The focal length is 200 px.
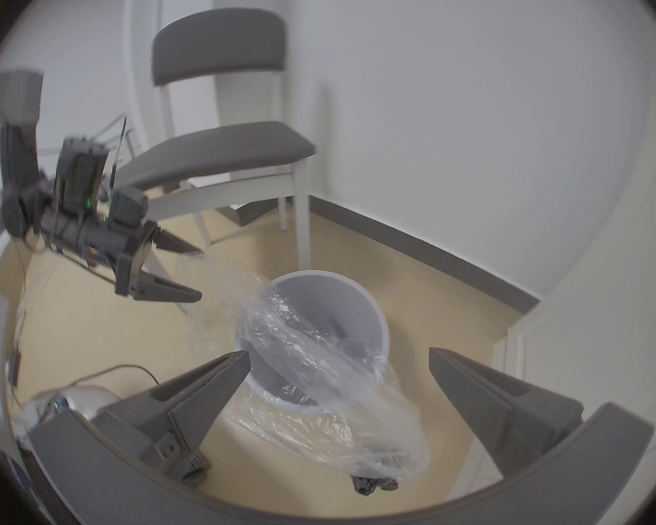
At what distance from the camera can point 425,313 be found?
56.5cm

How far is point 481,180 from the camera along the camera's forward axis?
43.6cm

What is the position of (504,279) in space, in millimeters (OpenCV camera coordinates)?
(624, 67, 537)

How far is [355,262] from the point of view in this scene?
0.708m

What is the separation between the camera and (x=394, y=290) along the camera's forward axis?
0.627 metres

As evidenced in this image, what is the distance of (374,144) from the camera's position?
0.569m

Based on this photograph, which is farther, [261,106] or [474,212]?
[261,106]

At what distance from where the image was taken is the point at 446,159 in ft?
1.526

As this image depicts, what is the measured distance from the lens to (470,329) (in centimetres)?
51.8

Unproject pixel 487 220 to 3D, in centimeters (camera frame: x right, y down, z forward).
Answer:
(49.2, -12.6, 48.5)

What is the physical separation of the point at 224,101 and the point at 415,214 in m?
0.768

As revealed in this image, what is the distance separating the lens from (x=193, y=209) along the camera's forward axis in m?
0.282

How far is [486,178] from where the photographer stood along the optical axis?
0.423 meters

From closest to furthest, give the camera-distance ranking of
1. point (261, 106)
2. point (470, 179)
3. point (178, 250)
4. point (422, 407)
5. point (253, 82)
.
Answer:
1. point (178, 250)
2. point (422, 407)
3. point (470, 179)
4. point (253, 82)
5. point (261, 106)

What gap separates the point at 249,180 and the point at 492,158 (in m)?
0.600

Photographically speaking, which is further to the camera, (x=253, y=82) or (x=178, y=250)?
(x=253, y=82)

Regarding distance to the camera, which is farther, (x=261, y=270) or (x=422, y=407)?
(x=261, y=270)

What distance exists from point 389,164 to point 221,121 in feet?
1.953

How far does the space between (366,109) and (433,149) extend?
24.8 cm

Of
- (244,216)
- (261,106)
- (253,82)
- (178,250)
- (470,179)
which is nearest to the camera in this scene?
(178,250)

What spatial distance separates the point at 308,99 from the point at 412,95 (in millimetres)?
381

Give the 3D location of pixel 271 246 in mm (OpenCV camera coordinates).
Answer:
(-223, -62, 751)

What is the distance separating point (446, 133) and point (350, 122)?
1.036 ft
